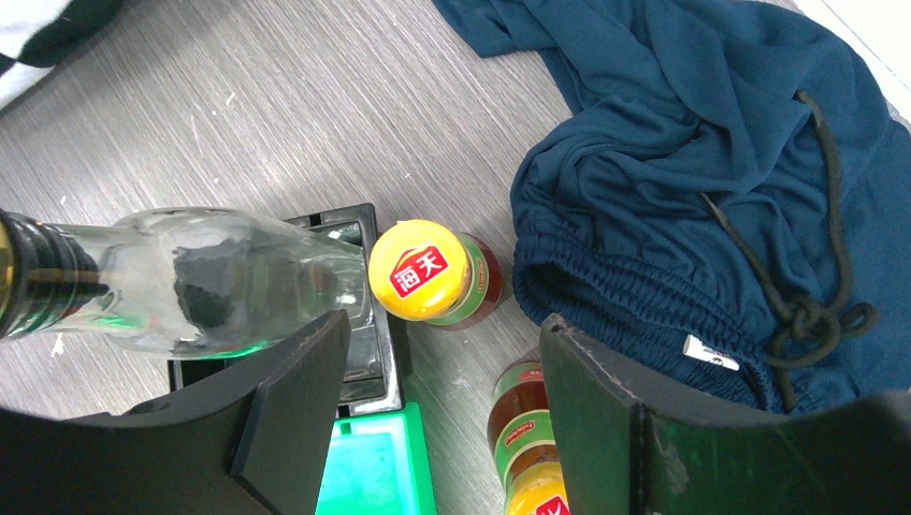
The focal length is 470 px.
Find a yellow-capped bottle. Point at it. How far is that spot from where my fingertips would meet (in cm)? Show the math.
Where the fingertips would meet: pixel (440, 319), depth ≈ 14.9 cm
Yellow-capped bottle: pixel (434, 273), depth ≈ 14.8 cm
Ahead = object depth - fingertip depth = 14.8 - 14.9 = -0.1 cm
Right of the fingertips ≈ -0.2 cm
Down from the fingertips ≈ -1.5 cm
Straight-line distance = √(ahead² + right² + down²) = √((-0.1)² + (-0.2)² + (-1.5)²) = 1.5 cm
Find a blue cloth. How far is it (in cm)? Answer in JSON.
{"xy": [681, 72], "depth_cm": 28.6}
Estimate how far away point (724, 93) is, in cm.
26.3
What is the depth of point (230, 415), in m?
0.07
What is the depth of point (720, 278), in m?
0.28
